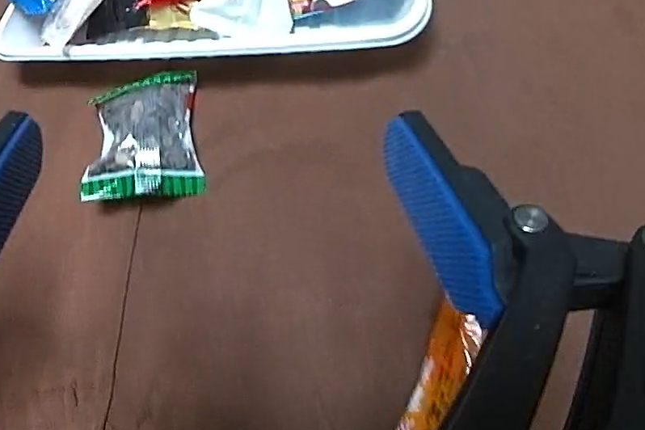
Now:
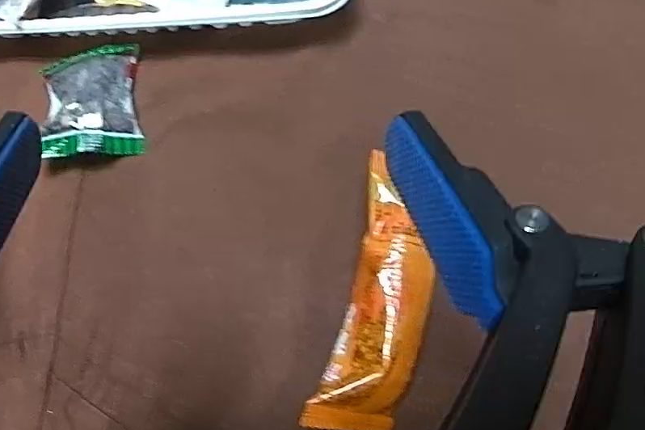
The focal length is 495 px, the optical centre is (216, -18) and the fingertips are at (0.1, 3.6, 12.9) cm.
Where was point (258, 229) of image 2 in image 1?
[329, 278]
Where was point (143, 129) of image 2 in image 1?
[204, 166]
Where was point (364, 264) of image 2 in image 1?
[444, 320]
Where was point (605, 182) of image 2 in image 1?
out of view
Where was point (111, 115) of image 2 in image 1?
[169, 152]
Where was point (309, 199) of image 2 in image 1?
[384, 245]
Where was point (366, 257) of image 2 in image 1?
[447, 313]
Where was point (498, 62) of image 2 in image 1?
[577, 91]
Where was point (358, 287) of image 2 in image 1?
[437, 342]
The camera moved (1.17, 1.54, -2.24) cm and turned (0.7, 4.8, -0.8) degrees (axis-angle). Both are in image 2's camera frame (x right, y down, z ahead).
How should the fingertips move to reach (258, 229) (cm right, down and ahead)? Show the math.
Same point in image 1: (329, 278)
Lens distortion: too large to triangulate
Depth ≈ 19.5 cm
Right of the camera ≈ 1.8 cm
Down from the camera ≈ 10.7 cm
Offset = (right, down, depth) - fingertips = (1.8, 10.7, 19.5) - (0.1, 3.6, 12.9) = (1.7, 7.1, 6.6) cm
Between the fingers? no
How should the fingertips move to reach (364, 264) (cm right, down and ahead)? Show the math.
Same point in image 1: (444, 320)
Lens distortion: too large to triangulate
Depth ≈ 16.5 cm
Right of the camera ≈ 5.8 cm
Down from the camera ≈ 11.0 cm
Offset = (right, down, depth) - fingertips = (5.8, 11.0, 16.5) - (0.1, 3.6, 12.9) = (5.7, 7.4, 3.6) cm
Between the fingers? no
